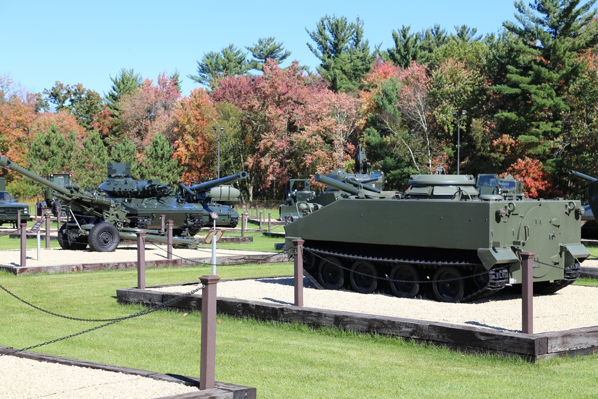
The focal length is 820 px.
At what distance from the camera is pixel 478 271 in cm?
1342

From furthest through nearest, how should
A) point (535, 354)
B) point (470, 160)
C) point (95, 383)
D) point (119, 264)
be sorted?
point (470, 160) > point (119, 264) > point (535, 354) > point (95, 383)

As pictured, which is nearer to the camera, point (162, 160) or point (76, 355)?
point (76, 355)

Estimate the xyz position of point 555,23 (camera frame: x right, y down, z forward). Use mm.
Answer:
(15041, -10320, 48344)

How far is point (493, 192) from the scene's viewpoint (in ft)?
65.7

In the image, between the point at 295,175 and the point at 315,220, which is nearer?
the point at 315,220

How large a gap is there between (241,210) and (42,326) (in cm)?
5245

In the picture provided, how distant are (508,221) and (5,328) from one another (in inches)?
303

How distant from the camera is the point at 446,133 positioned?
59656 mm

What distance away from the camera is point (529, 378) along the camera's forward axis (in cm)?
827

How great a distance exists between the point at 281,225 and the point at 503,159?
57.2 feet

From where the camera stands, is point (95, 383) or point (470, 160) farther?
point (470, 160)

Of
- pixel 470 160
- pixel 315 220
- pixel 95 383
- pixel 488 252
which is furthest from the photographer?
pixel 470 160

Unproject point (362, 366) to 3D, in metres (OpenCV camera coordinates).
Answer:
(0.68, 1.79, 8.84)

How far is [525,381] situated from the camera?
8.11 meters

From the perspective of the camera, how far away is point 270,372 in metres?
8.50

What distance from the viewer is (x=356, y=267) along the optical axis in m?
15.1

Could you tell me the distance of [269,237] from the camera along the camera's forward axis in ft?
109

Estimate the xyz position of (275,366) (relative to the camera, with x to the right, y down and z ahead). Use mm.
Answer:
(-252, 1785, 8781)

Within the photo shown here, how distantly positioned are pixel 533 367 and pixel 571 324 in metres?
2.27

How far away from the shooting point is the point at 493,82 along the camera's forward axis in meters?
54.4

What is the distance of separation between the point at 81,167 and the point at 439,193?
55.5 metres

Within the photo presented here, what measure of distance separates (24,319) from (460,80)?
170 feet
